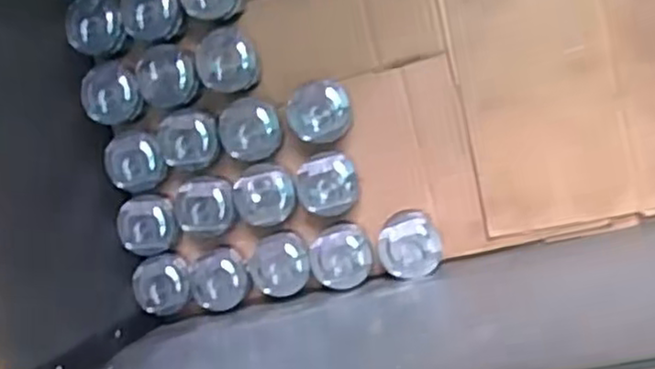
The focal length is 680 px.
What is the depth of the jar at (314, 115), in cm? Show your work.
Opposite edges: (285, 111), (351, 111)
Real size ≈ 8.7 cm
Size in the image = 351 - 285 = 66 px
Depth = focal length · real size / size in the image = 680 · 8.7 / 66 = 89.6 cm
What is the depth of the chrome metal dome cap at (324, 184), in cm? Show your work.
Opposite edges: (329, 152), (329, 217)
Real size ≈ 8.8 cm
Size in the image = 217 - 152 = 65 px
Depth = focal length · real size / size in the image = 680 · 8.8 / 65 = 92.1 cm
